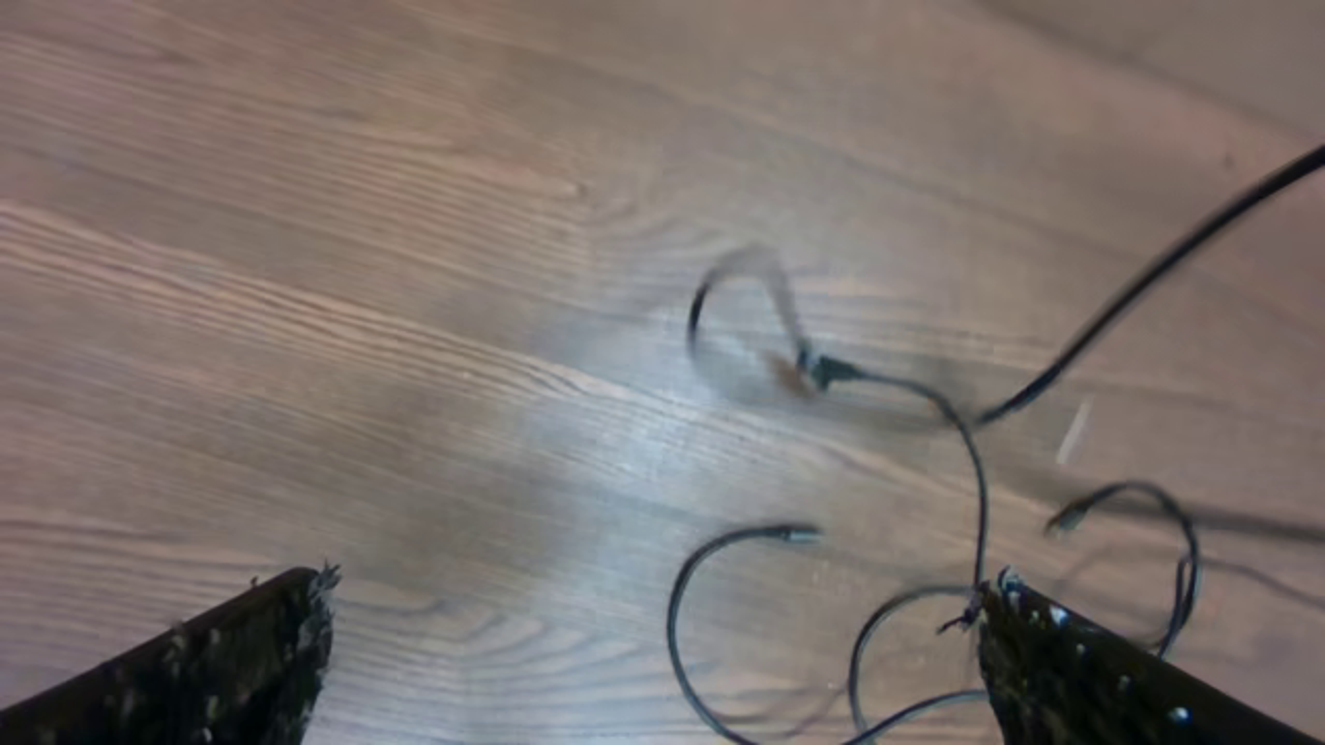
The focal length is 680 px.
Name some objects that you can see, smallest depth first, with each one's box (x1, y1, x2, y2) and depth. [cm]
thin black cable: [667, 524, 985, 745], 46.1 cm
thin black cable: [687, 248, 809, 358], 47.9 cm
thin black cable: [1046, 480, 1203, 658], 51.7 cm
thin black cable: [977, 145, 1325, 426], 53.4 cm

